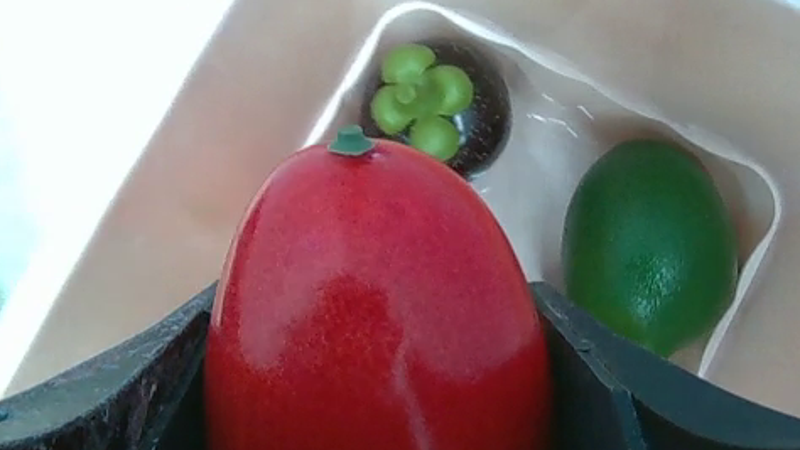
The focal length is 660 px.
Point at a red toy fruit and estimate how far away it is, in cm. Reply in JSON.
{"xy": [372, 368], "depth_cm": 9.1}
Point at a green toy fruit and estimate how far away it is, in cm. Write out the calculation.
Location: (648, 241)
Opposite edges: (571, 200), (737, 285)
Apparent size = √((737 − 571)² + (285 − 200)²) = 186 px
Actual size ≈ 6.8 cm
Depth = focal length × actual size ÷ apparent size = 660 × 6.8 ÷ 186 = 24.1 cm
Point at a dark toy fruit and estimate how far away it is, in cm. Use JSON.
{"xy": [441, 108], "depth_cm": 25.8}
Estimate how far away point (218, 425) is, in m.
0.10
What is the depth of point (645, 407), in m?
0.08
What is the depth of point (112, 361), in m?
0.10
